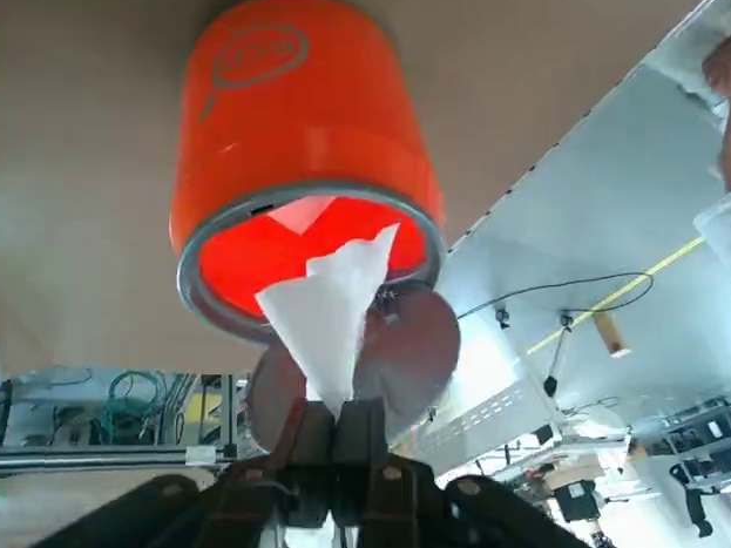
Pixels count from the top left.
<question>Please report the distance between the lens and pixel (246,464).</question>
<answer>The camera is 4.2 inches from pixel (246,464).</answer>
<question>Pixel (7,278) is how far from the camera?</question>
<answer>Looks like 20.5 inches.</answer>
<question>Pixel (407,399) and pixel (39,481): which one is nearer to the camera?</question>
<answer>Pixel (407,399) is nearer.</answer>
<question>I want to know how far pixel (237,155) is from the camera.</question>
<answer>Somewhere near 9.2 inches.</answer>
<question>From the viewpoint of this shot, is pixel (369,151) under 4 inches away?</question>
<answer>no</answer>
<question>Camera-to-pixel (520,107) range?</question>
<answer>17.6 inches from the camera.</answer>
